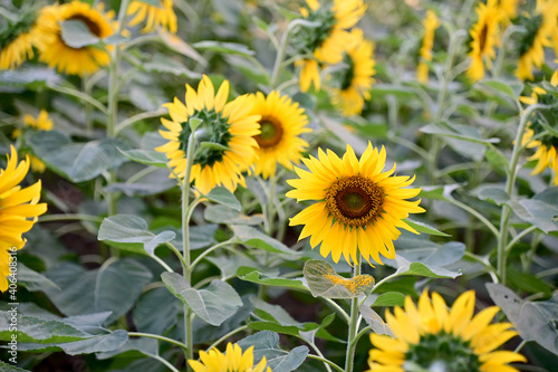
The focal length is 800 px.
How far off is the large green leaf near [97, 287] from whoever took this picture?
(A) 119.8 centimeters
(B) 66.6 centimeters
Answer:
A
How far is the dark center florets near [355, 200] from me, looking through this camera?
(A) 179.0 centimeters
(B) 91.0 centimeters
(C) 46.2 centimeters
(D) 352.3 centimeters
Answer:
B
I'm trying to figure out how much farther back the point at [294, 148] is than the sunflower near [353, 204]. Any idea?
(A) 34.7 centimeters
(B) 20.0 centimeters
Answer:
B
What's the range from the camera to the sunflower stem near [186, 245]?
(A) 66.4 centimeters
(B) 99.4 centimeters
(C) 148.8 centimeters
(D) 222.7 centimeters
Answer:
B
